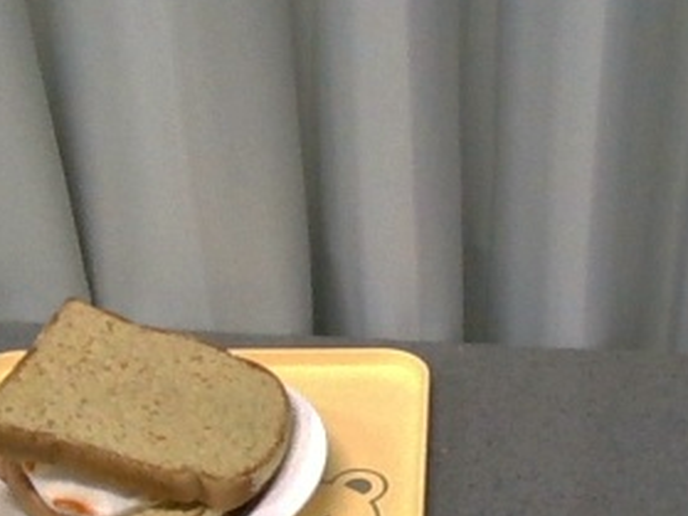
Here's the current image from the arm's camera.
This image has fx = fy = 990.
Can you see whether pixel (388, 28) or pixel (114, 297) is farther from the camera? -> pixel (114, 297)
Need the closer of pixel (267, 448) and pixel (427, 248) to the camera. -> pixel (267, 448)
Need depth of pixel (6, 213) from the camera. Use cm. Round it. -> 72
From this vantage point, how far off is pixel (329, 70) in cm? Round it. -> 67
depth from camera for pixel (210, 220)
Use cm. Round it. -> 70
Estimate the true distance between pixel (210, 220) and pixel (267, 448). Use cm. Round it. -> 24
